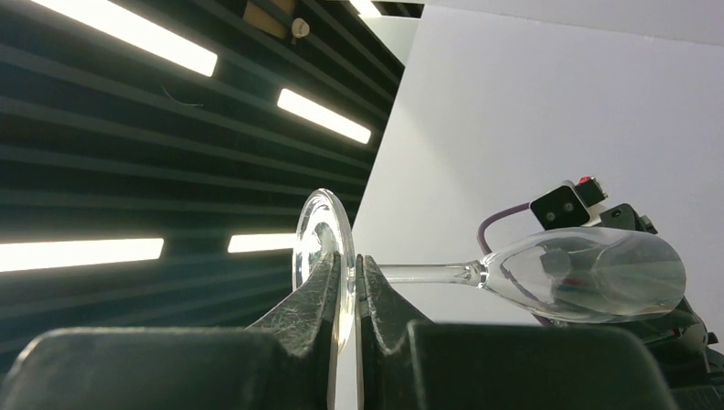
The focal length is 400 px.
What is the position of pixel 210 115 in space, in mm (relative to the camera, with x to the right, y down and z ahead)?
(-706, -415, 1837)

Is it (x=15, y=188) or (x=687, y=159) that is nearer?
(x=687, y=159)

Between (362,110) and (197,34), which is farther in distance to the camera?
(362,110)

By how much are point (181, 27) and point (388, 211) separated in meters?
1.240

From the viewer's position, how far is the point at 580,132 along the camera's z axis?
0.762m

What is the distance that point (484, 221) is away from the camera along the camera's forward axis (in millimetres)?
791

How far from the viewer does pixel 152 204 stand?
5.805 feet

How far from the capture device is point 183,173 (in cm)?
183.6

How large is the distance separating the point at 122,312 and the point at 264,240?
35.02 inches

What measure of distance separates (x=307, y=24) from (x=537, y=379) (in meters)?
2.248

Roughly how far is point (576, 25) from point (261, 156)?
1739 mm

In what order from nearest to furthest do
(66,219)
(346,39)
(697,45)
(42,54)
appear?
(697,45) < (42,54) < (66,219) < (346,39)

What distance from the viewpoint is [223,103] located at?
73.59 inches

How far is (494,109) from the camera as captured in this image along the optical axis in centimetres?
83.2

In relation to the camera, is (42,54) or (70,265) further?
(70,265)

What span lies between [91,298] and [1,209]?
0.565 metres

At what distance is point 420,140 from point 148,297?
171.2cm

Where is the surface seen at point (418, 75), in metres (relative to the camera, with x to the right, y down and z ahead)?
(0.127, -0.294, 0.906)

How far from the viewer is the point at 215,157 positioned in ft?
6.400

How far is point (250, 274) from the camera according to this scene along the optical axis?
8.334 ft

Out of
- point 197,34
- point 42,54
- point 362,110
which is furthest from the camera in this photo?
point 362,110

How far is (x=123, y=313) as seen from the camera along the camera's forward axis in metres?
1.867

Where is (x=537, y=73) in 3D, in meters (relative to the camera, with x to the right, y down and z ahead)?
(0.351, -0.262, 0.795)
